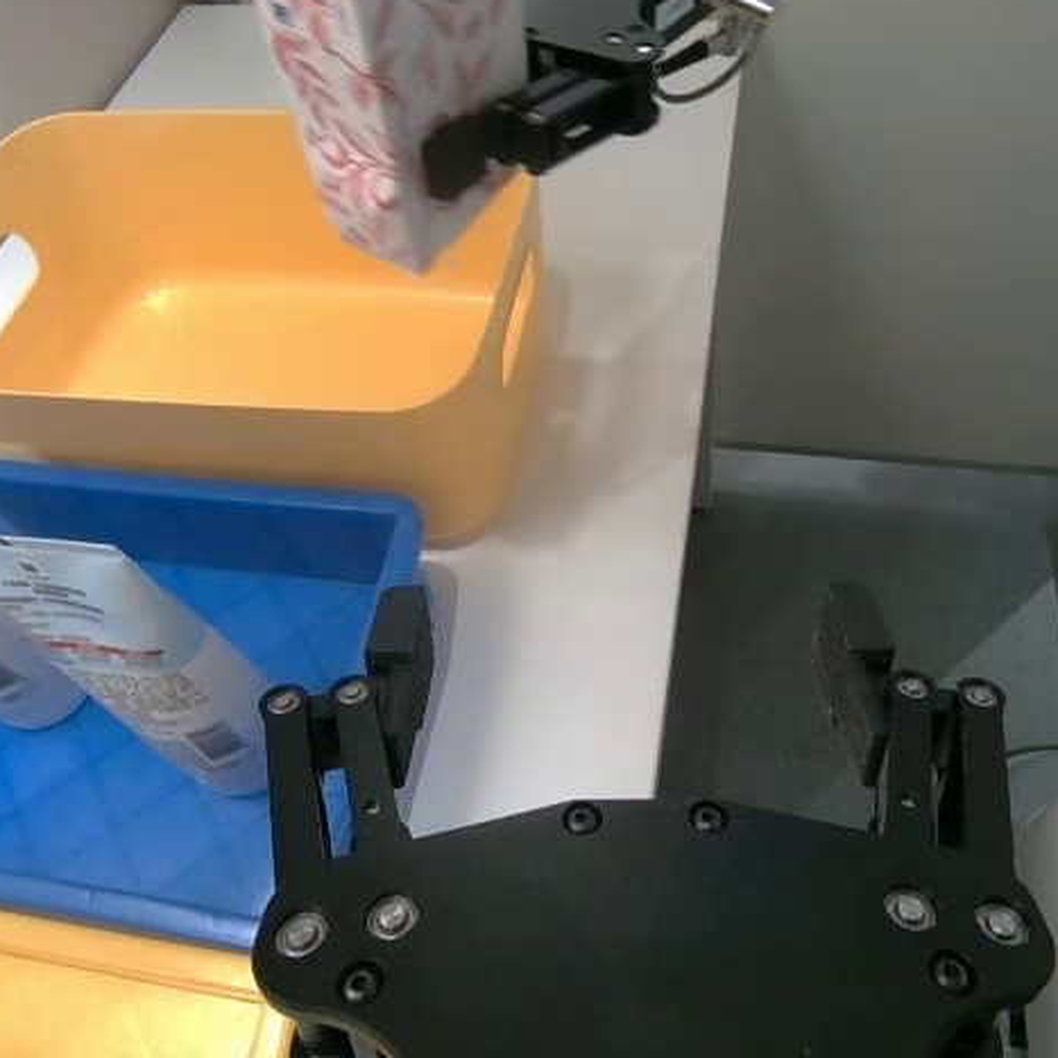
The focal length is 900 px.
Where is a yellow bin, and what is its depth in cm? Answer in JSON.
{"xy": [211, 354], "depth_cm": 49.7}
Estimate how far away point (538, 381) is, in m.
0.530
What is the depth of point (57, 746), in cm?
40.6
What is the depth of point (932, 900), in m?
0.110
